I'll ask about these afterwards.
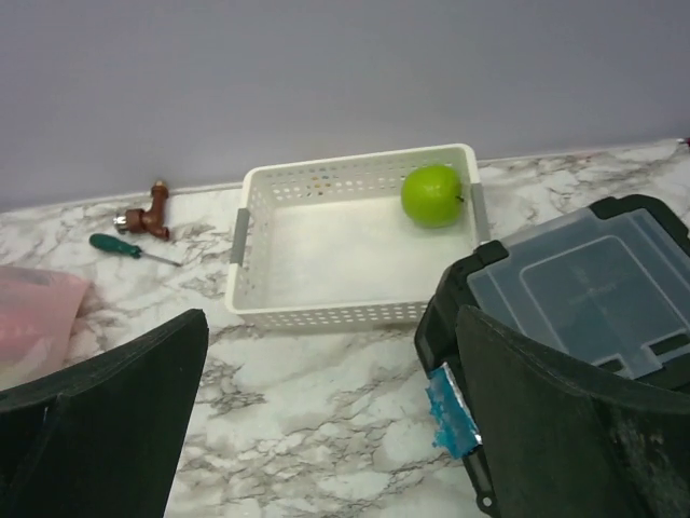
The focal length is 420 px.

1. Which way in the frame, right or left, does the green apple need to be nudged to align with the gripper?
left
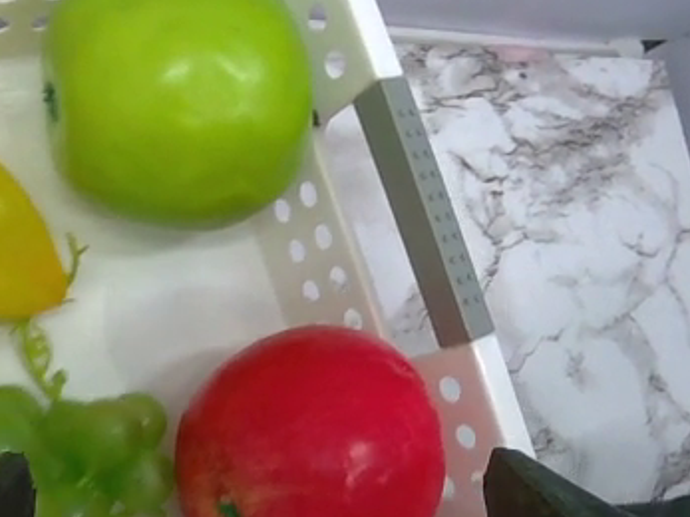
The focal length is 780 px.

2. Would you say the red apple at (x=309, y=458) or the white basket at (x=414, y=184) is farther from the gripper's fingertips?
white basket
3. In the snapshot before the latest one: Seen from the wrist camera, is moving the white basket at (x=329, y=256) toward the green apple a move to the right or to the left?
right
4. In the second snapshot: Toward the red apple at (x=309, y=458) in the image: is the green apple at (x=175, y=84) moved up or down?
down
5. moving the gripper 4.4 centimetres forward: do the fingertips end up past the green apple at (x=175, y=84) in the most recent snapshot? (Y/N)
N
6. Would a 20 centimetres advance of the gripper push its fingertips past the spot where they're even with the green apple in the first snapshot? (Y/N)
N
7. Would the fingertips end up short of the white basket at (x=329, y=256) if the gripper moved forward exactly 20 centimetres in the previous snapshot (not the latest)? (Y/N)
Y
